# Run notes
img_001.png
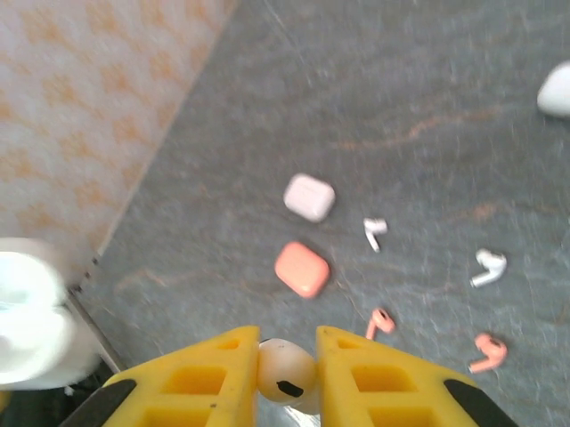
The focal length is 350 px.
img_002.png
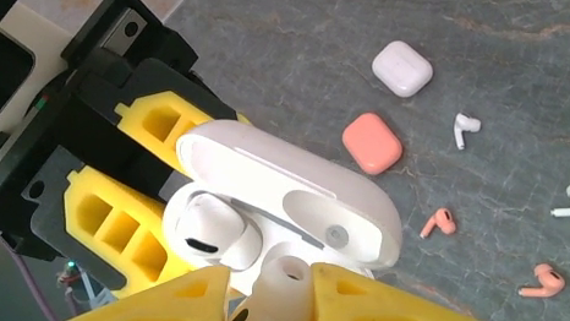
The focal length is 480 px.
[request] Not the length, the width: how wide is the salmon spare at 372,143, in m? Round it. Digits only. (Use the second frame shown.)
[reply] 0.04
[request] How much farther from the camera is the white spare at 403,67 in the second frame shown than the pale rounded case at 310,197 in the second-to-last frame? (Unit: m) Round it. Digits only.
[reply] 0.09
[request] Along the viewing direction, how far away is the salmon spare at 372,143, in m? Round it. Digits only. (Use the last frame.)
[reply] 0.46
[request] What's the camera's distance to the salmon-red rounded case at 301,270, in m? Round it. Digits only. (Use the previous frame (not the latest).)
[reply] 0.37
